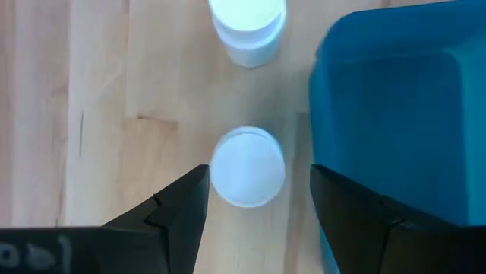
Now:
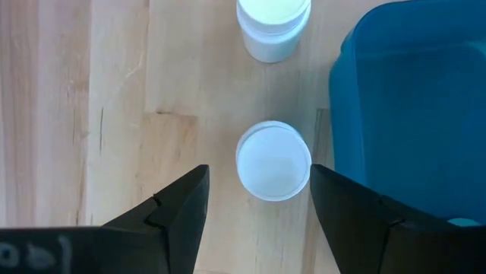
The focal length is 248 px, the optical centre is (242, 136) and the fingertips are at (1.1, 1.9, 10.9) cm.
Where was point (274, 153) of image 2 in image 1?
[247, 159]
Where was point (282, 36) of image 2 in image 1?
[258, 41]
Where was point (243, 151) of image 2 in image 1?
[217, 157]
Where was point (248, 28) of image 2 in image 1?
[224, 35]
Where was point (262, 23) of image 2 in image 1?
[237, 30]
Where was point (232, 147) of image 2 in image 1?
[209, 152]
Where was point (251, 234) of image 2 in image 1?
[230, 239]
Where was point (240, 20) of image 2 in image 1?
[216, 28]
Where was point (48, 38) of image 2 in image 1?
[25, 43]
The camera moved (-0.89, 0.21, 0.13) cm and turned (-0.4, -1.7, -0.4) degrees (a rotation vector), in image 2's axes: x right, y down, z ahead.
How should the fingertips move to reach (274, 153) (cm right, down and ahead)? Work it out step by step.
Match in image 1: (247, 159)
Lens distortion: small
Without the rotation = (247, 159) rotated by (0.4, 1.7, 0.4) degrees = (254, 157)
Disparity in x = 254 - 274 = -20 px
Pixels from centre = 254 - 242 = 12 px
Depth = (focal length * move right - pixels from centre * move ahead) / disparity = (248 * (-0.89) - 12 * 0.13) / (-20) = (-220.72 - 1.56) / (-20) = -222.28 / (-20) = 11.1 cm
Right of the camera = (x - centre x) * depth / focal length = (274 - 242) * 11.1 / 248 = 1.4 cm
Down from the camera = (y - centre y) * depth / focal length = (153 - 136) * 11.1 / 248 = 0.8 cm
Offset = (right, down, depth) - fingertips = (1.4, 0.8, 11.1) - (1.1, 1.9, 10.9) = (0.3, -1.1, 0.2) cm
Between the fingers? maybe
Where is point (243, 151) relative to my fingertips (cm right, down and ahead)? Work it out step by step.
Match in image 1: (217, 157)
Lens distortion: small
Without the rotation = (217, 157) rotated by (0.4, 1.7, 0.4) degrees = (224, 155)
Disparity in x = 224 - 243 = -19 px
Pixels from centre = 224 - 242 = -18 px
Depth = (focal length * move right - pixels from centre * move ahead) / disparity = (248 * (-0.89) - (-18) * 0.13) / (-19) = (-220.72 - (-2.34)) / (-19) = -218.38 / (-19) = 11.5 cm
Right of the camera = (x - centre x) * depth / focal length = (243 - 242) * 11.5 / 248 = 0.0 cm
Down from the camera = (y - centre y) * depth / focal length = (151 - 136) * 11.5 / 248 = 0.7 cm
Offset = (right, down, depth) - fingertips = (0.0, 0.7, 11.5) - (1.1, 1.9, 10.9) = (-1.1, -1.2, 0.6) cm
Between the fingers? maybe
